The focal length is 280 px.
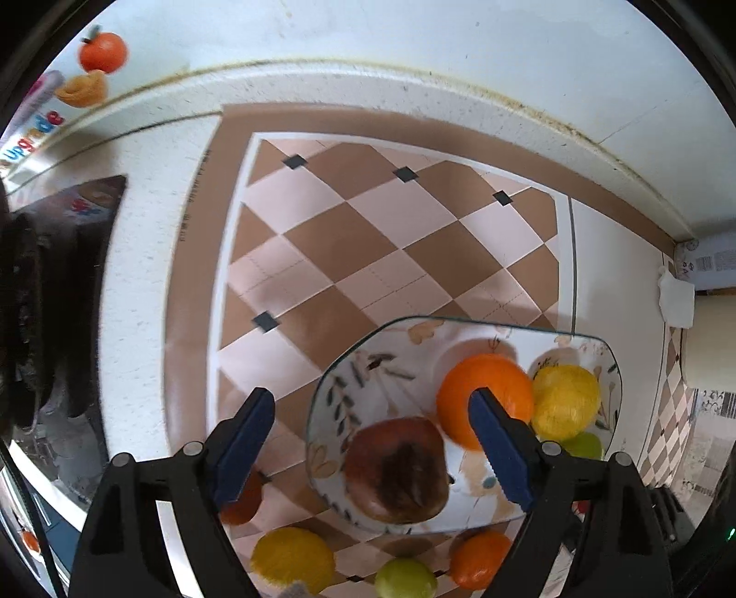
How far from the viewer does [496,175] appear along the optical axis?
197 mm

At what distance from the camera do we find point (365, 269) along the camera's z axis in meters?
0.185

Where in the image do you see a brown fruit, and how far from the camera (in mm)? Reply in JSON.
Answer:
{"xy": [395, 468], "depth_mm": 131}

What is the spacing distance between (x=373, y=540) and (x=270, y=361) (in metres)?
0.173

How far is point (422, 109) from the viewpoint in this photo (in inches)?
7.10

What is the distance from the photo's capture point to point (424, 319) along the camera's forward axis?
160 mm

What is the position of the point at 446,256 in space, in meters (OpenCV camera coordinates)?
(0.054, -0.039, 0.191)

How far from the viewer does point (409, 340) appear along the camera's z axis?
6.60 inches

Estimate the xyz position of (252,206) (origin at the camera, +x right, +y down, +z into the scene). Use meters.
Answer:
(-0.084, -0.075, 0.178)

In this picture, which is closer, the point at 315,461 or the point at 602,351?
the point at 315,461

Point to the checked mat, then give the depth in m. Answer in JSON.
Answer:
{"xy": [368, 221], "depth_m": 0.186}

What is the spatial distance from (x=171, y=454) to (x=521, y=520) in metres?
0.328

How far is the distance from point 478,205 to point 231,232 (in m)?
0.184

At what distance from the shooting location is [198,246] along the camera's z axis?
0.173m

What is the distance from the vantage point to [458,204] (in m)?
0.193

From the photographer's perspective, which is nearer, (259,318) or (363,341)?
(363,341)

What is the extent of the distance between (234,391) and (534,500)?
0.184m

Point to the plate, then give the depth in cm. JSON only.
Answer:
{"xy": [363, 368], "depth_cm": 16.5}

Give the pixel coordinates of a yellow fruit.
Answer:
(291, 558)

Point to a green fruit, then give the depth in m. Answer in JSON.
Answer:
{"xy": [587, 445], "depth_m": 0.149}

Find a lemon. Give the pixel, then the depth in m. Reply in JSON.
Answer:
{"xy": [566, 400], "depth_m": 0.141}

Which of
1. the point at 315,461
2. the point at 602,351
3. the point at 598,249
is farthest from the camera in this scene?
the point at 598,249

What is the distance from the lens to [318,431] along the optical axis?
0.154m
